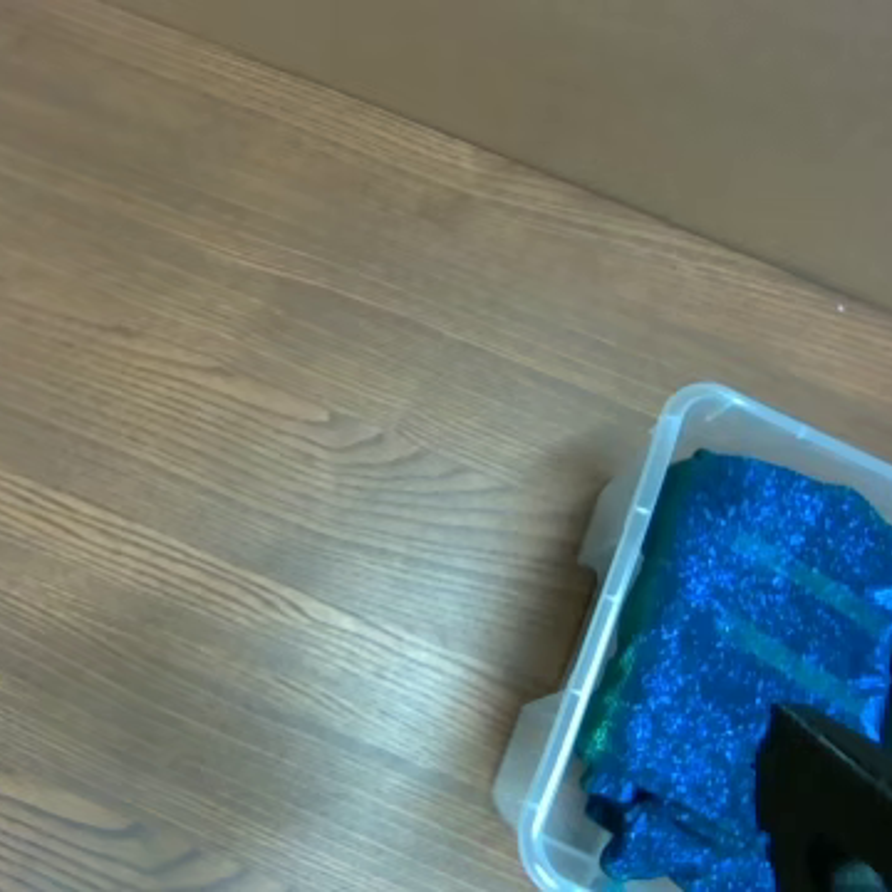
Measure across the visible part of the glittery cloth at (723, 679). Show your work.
Actual span ≈ 14.5 cm
Edges: (623, 646), (879, 732)
Apparent span = √((879 - 623)² + (732 - 646)²) = 270 px
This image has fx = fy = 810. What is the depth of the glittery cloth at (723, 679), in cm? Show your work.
Depth = focal length · actual span / apparent span = 810 · 14.5 / 270 = 43.5 cm
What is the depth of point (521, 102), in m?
0.585
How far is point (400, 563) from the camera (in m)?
0.537
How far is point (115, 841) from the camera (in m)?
0.472
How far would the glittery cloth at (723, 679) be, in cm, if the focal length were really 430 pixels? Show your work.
Depth = focal length · actual span / apparent span = 430 · 14.5 / 270 = 23.1 cm
